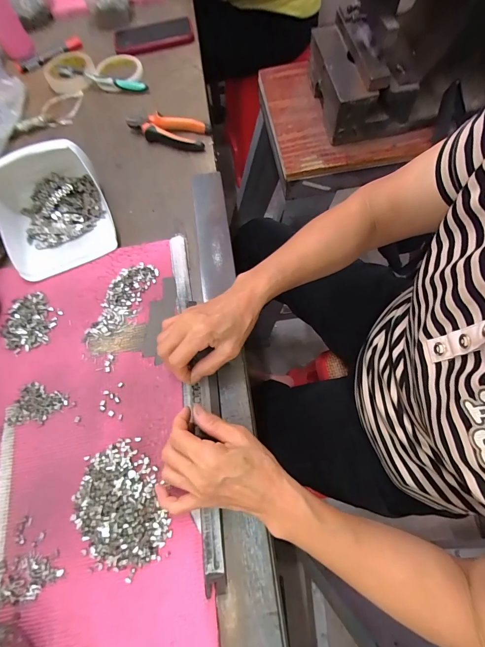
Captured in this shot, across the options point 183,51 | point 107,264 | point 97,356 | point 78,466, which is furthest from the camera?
point 183,51

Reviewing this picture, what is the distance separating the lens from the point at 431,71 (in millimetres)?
501

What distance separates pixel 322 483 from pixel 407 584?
27.8cm

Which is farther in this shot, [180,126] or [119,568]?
[180,126]

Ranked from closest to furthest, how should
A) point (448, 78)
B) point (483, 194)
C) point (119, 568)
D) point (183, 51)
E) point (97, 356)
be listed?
point (483, 194), point (119, 568), point (97, 356), point (448, 78), point (183, 51)

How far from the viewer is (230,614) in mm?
310

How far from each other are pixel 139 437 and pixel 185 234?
29.1 centimetres

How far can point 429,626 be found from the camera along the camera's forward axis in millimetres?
264

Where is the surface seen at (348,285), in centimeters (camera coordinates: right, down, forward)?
(19.9, -7.2, 59.0)

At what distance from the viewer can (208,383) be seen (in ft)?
1.239

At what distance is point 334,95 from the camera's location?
0.492 meters

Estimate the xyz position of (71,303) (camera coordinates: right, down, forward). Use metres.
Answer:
(-0.239, -0.029, 0.438)

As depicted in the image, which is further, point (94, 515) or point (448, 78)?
point (448, 78)

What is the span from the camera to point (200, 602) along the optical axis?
0.304 m

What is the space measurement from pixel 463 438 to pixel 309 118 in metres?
0.597

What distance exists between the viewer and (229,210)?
4.677 feet

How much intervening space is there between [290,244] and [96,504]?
1.201 feet

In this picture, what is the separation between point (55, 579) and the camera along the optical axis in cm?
31.9

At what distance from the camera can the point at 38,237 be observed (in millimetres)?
474

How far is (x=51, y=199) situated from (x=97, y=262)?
12.8 cm

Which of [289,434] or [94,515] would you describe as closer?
[94,515]

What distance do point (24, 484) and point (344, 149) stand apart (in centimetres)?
68.3

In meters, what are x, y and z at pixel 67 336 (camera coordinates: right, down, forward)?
(-0.234, 0.018, 0.420)
